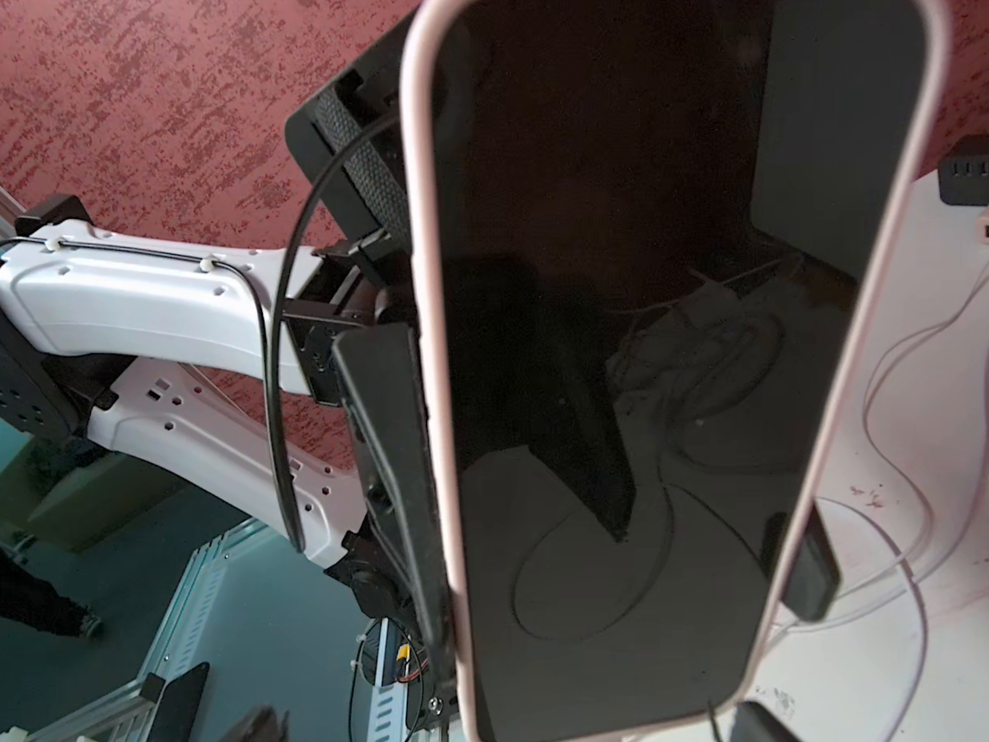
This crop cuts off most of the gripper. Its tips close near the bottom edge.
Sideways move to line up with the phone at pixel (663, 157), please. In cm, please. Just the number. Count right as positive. +2.3
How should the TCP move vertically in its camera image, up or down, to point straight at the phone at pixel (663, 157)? up
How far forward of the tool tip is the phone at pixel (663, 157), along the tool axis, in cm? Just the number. 2.2
